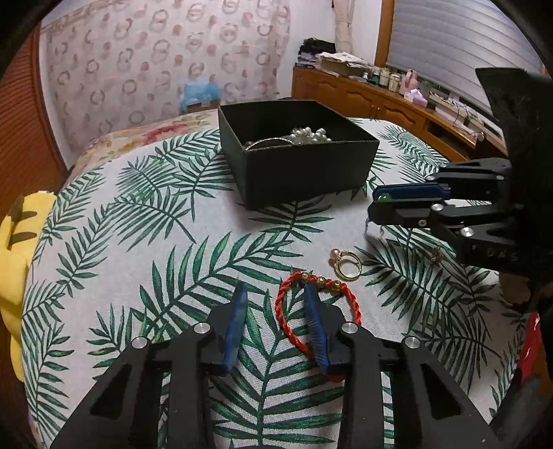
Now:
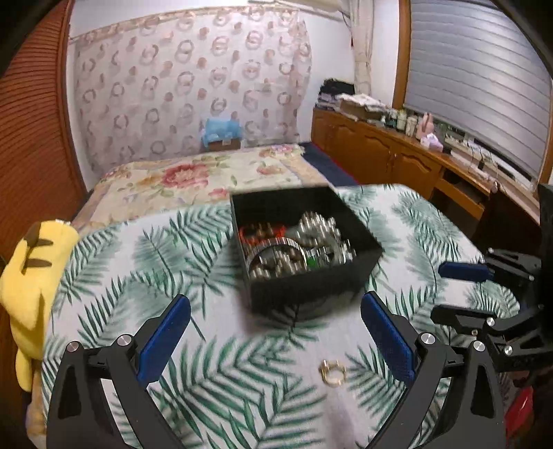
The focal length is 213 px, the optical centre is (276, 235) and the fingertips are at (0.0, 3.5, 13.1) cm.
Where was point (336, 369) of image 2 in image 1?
[348, 261]
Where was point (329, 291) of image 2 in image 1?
[327, 190]
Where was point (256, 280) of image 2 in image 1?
[253, 153]
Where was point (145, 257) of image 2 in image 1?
[129, 182]
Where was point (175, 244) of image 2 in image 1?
[161, 165]
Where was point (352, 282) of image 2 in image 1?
[350, 181]
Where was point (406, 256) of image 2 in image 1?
[400, 169]
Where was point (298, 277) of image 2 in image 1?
[296, 151]
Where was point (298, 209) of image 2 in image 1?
[287, 125]
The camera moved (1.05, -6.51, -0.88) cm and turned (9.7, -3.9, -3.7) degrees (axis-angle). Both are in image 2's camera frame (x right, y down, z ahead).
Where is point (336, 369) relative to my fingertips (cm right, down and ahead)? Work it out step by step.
Same point in image 1: (348, 261)
Lens distortion: too large to triangulate
Estimated depth ≈ 14.9 cm
Right of the camera ≈ 5.1 cm
Down from the camera ≈ 11.3 cm
From the fingertips = (right, down, depth) - fingertips = (5.1, 11.3, 14.9) - (0.0, 3.5, 13.1) = (5.1, 7.8, 1.8) cm
Between the fingers? no
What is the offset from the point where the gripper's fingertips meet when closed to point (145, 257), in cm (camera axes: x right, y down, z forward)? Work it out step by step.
Same point in image 1: (129, 182)
Lens distortion: too large to triangulate
Estimated depth ≈ 23.0 cm
Right of the camera ≈ -16.4 cm
Down from the camera ≈ 2.8 cm
From the fingertips = (right, down, depth) - fingertips = (-16.4, 2.8, 23.0) - (0.0, 3.5, 13.1) = (-16.4, -0.7, 9.9) cm
Between the fingers? no
